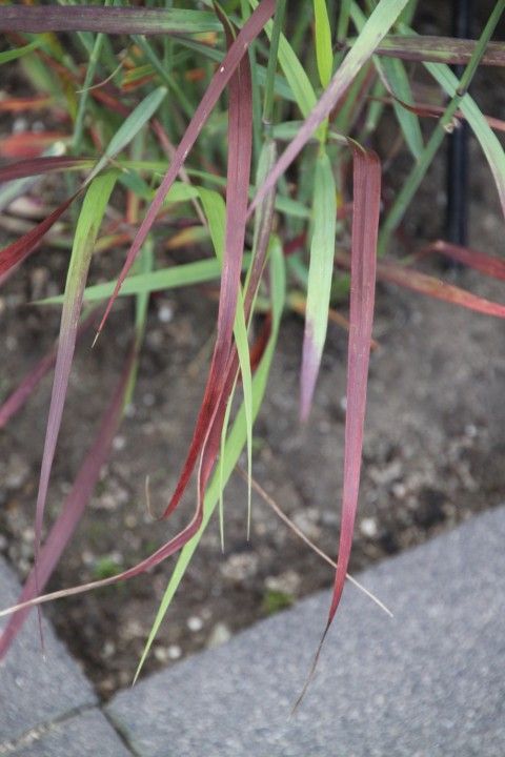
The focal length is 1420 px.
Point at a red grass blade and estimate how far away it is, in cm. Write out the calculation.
Pixel: (226, 277)
Opposite edges: (197, 516), (226, 20)
Span in the image = sqrt((226 - 197)**2 + (516 - 20)**2) = 497 px
Actual span ~ 26.8 cm
Distance = focal length * actual span / span in the image = 1420 * 26.8 / 497 = 76.6 cm
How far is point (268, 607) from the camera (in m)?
1.075
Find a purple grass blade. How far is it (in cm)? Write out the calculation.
Pixel: (357, 343)
Opposite edges: (331, 616), (369, 154)
Span in the image = sqrt((369 - 331)**2 + (616 - 154)**2) = 464 px
Actual span ~ 25.3 cm
Distance = focal length * actual span / span in the image = 1420 * 25.3 / 464 = 77.4 cm
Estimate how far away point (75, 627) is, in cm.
106.3
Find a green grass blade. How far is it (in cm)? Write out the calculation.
Pixel: (229, 447)
Opposite edges: (135, 677), (280, 245)
Span in the image = sqrt((280 - 135)**2 + (677 - 245)**2) = 456 px
Actual span ~ 27.7 cm
Distance = focal length * actual span / span in the image = 1420 * 27.7 / 456 = 86.3 cm
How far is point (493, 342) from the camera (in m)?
1.194
